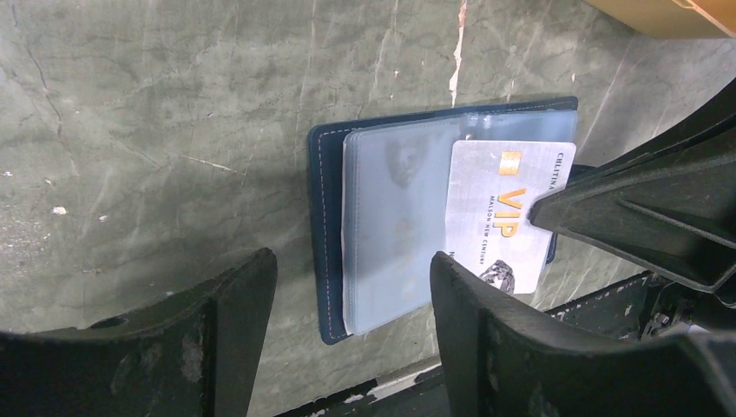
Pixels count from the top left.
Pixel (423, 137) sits 15.4 centimeters from the camera.
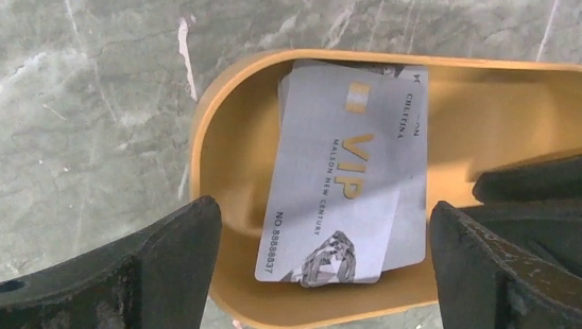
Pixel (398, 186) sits 18.4 centimeters from the camera.
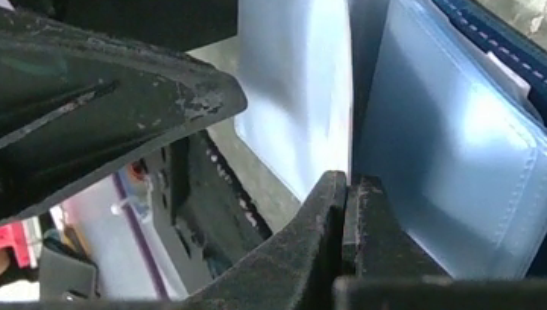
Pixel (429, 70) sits 13.7 centimeters from the camera.
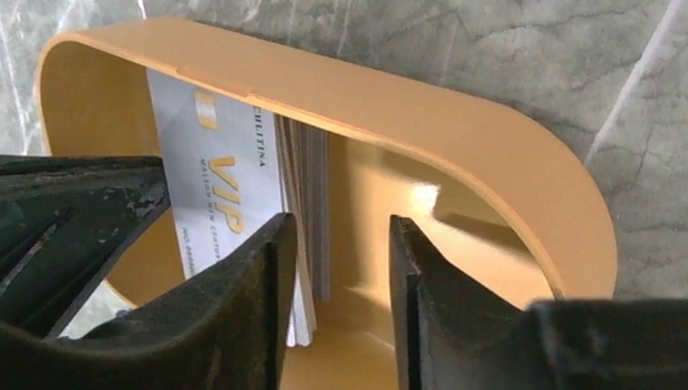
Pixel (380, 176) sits 16.6 centimeters from the camera.
